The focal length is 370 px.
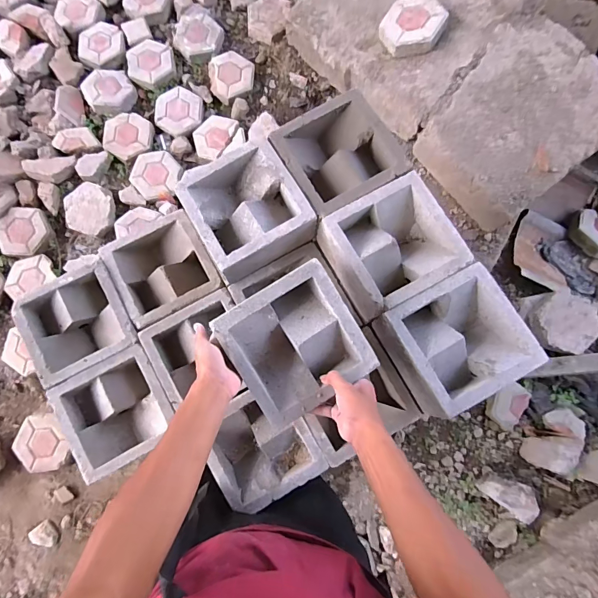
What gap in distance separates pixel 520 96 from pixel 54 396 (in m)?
1.60

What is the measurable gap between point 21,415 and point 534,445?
5.996 feet

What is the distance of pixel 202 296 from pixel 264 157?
296mm

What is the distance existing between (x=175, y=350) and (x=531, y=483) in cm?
127.9

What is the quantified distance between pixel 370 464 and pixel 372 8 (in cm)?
163.5

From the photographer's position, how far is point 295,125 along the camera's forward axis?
0.72 metres

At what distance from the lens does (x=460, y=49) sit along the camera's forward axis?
1341 mm

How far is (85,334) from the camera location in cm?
75.9

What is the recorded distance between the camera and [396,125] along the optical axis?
141.2cm

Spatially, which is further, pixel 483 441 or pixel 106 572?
pixel 483 441

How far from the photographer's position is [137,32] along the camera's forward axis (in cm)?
164.9

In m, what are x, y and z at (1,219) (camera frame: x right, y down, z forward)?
(-1.197, -0.316, 1.404)

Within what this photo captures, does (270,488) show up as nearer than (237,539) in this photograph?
No

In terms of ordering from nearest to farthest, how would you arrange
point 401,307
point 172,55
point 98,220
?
1. point 401,307
2. point 98,220
3. point 172,55

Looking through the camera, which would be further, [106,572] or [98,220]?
[98,220]

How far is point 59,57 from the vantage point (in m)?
1.60

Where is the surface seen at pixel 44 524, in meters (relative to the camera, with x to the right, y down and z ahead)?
(-0.909, 0.809, 1.213)

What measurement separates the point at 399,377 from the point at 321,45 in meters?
1.38

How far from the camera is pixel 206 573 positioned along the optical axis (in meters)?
0.42

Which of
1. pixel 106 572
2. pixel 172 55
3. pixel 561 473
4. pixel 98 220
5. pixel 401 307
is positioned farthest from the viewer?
pixel 172 55

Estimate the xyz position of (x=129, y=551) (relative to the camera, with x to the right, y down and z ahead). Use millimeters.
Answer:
(-168, 250, 341)

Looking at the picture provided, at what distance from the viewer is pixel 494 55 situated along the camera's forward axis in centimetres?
132.4

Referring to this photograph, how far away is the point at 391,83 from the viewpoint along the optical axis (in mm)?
1386
